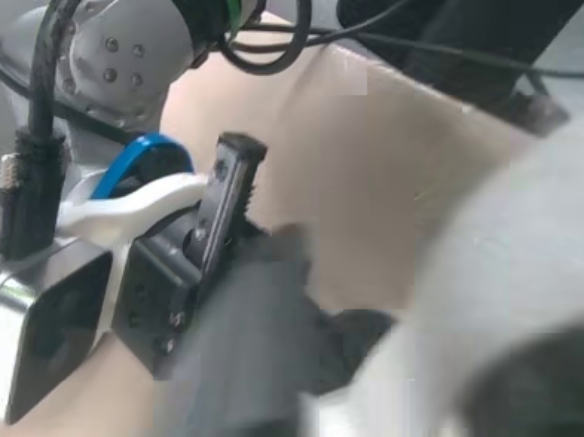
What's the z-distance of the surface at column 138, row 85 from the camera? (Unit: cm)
The camera's distance to the surface at column 138, row 85 comes out to 24.0 cm.
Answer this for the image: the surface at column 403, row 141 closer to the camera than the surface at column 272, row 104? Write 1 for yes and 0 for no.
1
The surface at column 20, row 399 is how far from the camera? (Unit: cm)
The image puts the surface at column 20, row 399 at a depth of 15.4 cm.
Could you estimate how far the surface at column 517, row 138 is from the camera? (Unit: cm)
The camera sees the surface at column 517, row 138 at a depth of 22.1 cm.
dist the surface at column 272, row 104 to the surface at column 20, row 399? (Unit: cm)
Measured point to point, the surface at column 272, row 104 and the surface at column 20, row 399 are 26.9 cm apart.
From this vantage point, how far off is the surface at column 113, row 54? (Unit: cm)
Along the camera's viewing axis, the surface at column 113, row 54 is 23.1 cm out.
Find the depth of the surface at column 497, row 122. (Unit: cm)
The surface at column 497, row 122 appears at a camera distance of 23.7 cm.
